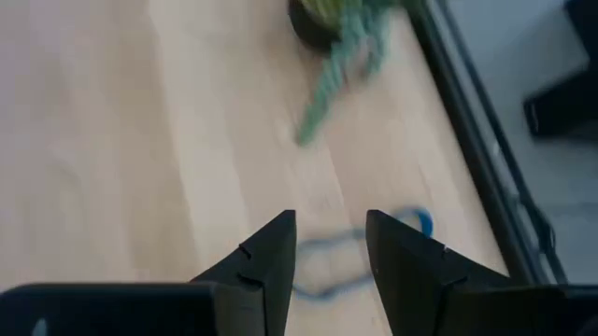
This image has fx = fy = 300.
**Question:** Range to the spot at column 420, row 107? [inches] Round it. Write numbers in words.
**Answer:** thirteen inches

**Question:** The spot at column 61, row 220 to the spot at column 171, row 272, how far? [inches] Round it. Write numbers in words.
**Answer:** four inches

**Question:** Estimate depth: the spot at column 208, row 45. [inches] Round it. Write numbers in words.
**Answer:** twelve inches

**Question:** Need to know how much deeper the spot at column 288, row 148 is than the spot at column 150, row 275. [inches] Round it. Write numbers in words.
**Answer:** two inches

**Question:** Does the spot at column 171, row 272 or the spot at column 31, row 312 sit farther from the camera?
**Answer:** the spot at column 171, row 272

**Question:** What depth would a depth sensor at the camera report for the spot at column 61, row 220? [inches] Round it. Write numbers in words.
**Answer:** nine inches

